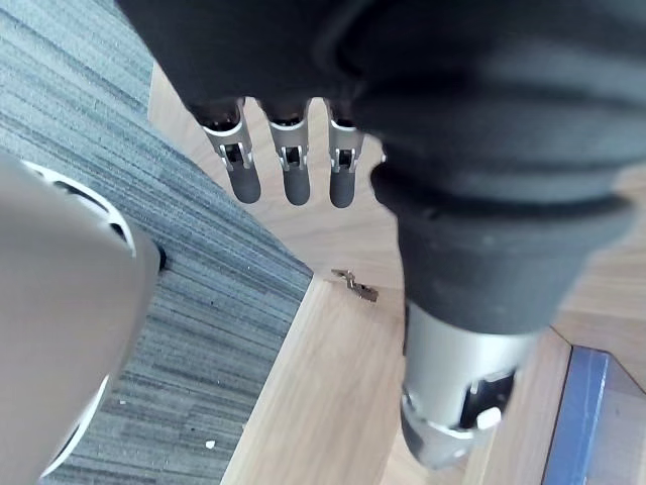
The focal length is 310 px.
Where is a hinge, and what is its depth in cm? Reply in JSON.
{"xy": [364, 292], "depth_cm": 58.4}
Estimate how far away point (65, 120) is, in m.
0.480
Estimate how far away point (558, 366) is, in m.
0.364
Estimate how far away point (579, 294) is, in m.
0.262
